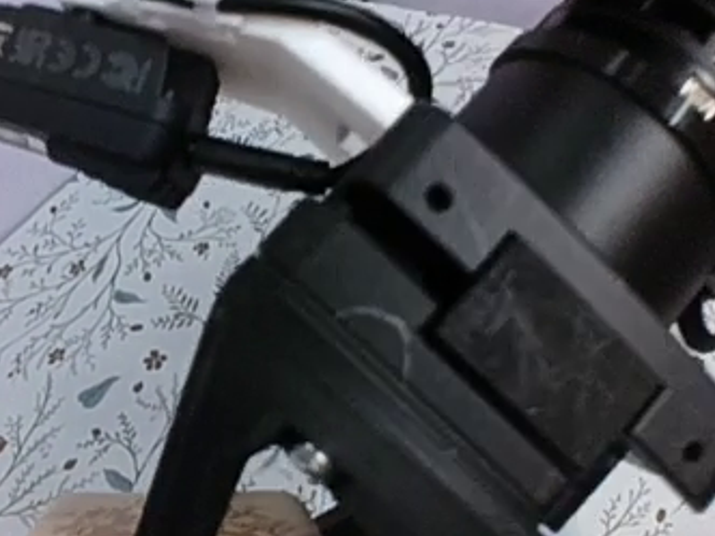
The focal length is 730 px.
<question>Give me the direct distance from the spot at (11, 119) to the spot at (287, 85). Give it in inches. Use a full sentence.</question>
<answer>Going straight from the spot at (11, 119) to the spot at (287, 85) covers 1.9 in.</answer>
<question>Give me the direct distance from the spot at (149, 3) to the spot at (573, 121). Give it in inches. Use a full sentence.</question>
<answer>Going straight from the spot at (149, 3) to the spot at (573, 121) covers 2.8 in.</answer>
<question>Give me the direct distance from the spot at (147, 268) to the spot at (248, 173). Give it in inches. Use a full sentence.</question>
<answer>Going straight from the spot at (147, 268) to the spot at (248, 173) covers 17.6 in.</answer>
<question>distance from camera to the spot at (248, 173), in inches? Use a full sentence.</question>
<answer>Measured from the camera, the spot at (248, 173) is 5.1 in away.</answer>
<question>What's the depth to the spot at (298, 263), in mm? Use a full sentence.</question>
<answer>Measured from the camera, the spot at (298, 263) is 83 mm away.</answer>
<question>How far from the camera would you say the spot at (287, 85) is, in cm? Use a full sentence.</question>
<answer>Relative to the camera, the spot at (287, 85) sits at a depth of 12.1 cm.</answer>
